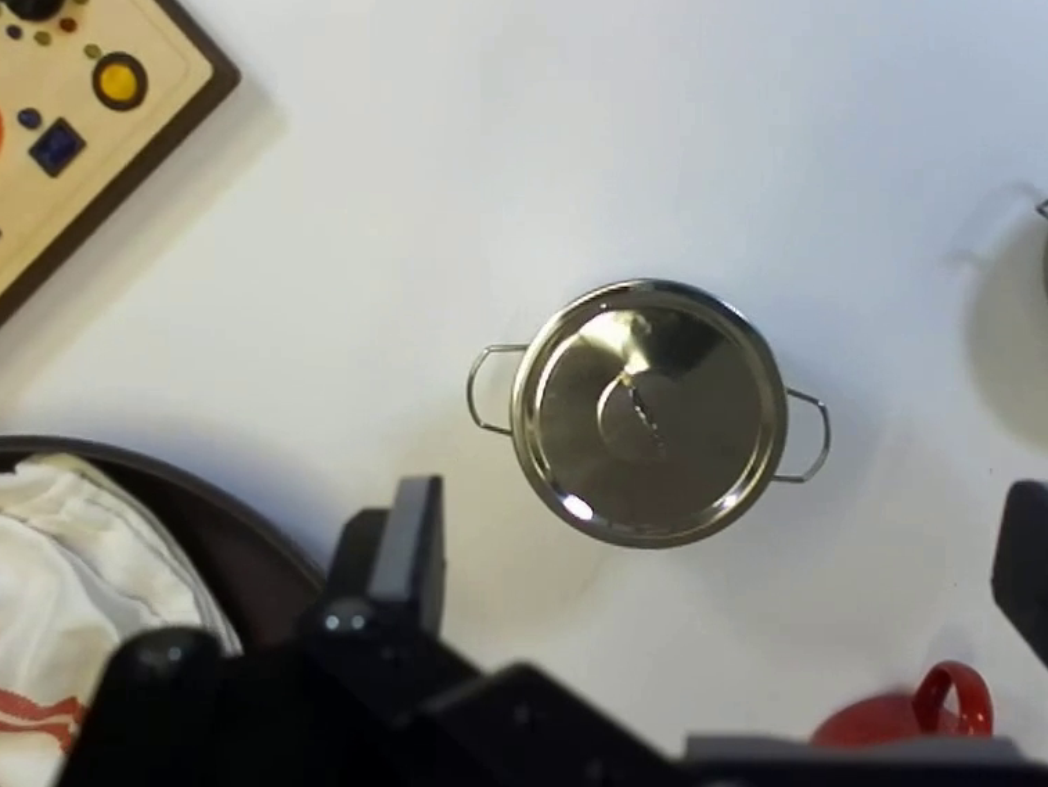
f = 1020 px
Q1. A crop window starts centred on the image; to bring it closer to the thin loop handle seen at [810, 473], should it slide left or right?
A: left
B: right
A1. B: right

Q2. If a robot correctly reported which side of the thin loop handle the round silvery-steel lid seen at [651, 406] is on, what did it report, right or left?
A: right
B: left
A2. B: left

